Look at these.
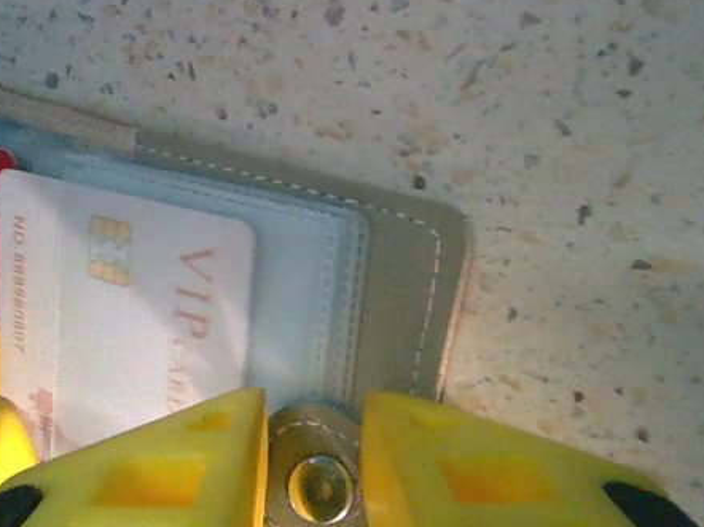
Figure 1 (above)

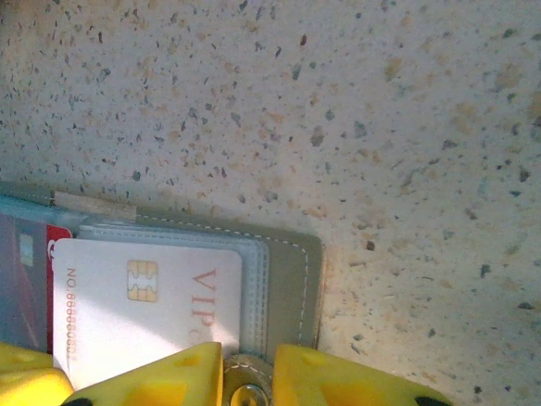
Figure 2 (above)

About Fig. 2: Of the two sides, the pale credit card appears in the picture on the left.
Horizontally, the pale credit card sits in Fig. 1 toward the left.
